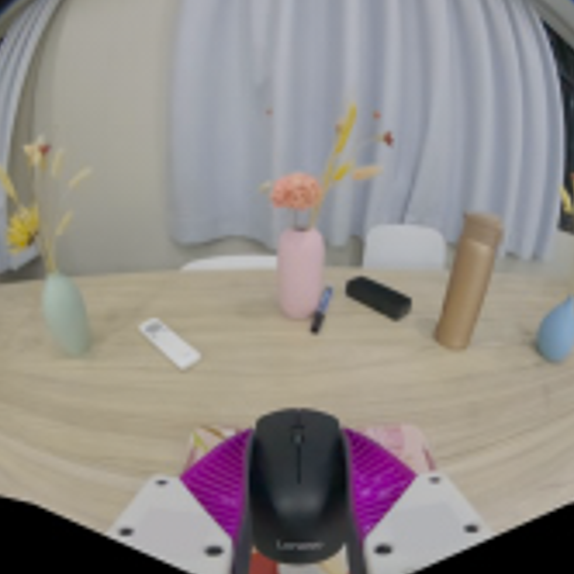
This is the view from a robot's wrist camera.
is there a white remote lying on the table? Yes, a white remote is lying on the left side of the table.
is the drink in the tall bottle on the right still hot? Can't tell from a photo.
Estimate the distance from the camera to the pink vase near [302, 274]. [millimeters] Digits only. 454
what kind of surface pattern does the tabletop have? It has a light wood-grain pattern.
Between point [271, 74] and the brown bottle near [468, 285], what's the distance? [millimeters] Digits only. 777
